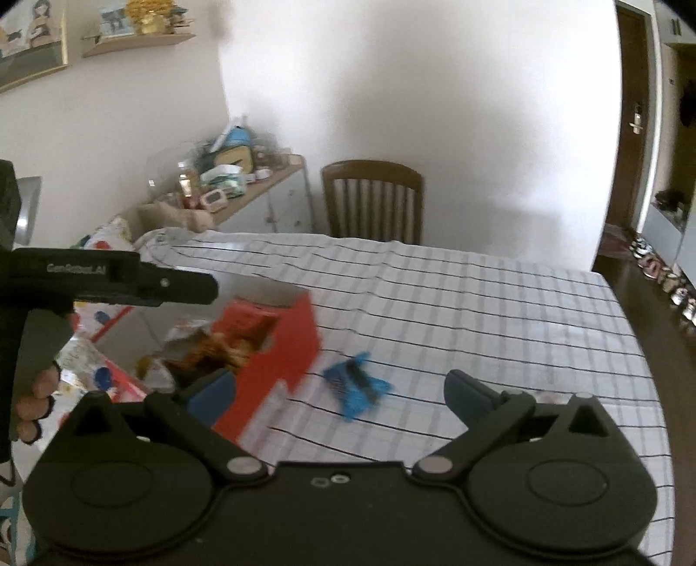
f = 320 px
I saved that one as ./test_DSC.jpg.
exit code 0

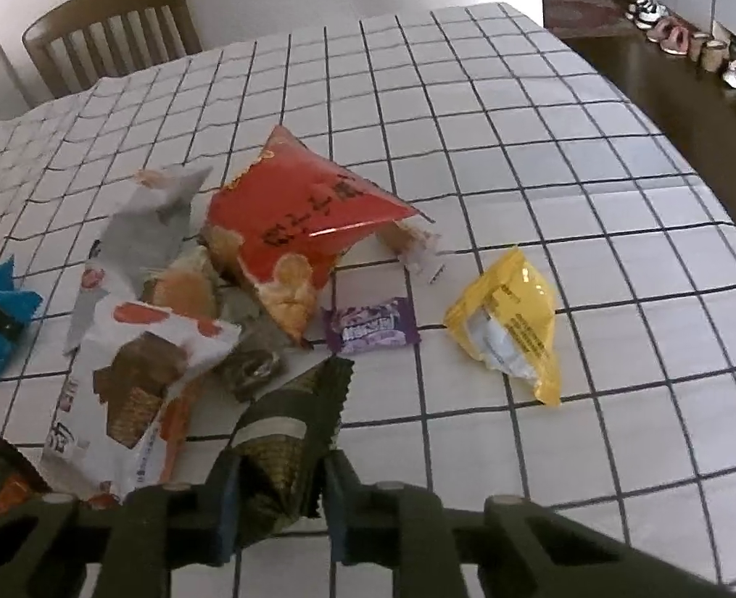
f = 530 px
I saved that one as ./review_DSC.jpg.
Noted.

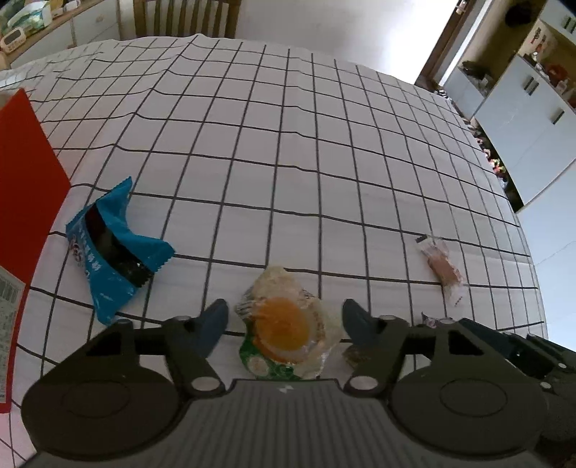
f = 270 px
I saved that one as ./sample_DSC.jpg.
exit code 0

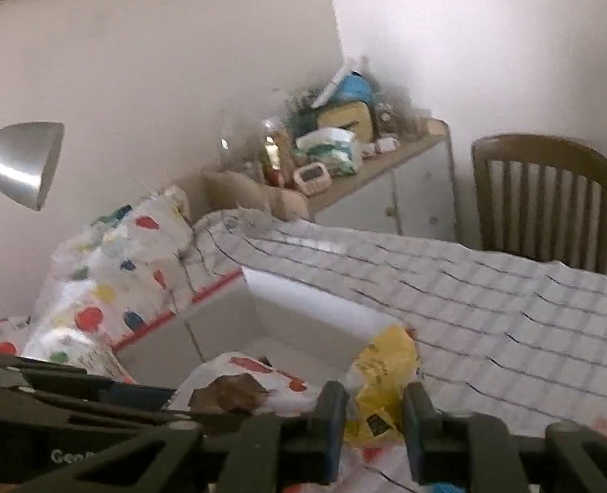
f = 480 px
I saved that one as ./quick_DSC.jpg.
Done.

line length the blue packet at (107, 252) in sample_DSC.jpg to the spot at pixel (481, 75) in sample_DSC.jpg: 299.0cm
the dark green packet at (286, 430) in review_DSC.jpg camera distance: 12.6cm
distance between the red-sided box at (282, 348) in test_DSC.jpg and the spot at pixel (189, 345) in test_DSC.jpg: 15.9cm
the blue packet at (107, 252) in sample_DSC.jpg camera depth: 12.8cm
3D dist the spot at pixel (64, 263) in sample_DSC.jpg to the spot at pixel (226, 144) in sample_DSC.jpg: 17.0cm
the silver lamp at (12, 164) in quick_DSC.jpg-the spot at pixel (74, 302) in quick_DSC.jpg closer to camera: the silver lamp at (12, 164) in quick_DSC.jpg
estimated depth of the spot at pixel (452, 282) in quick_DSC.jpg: 66.4cm
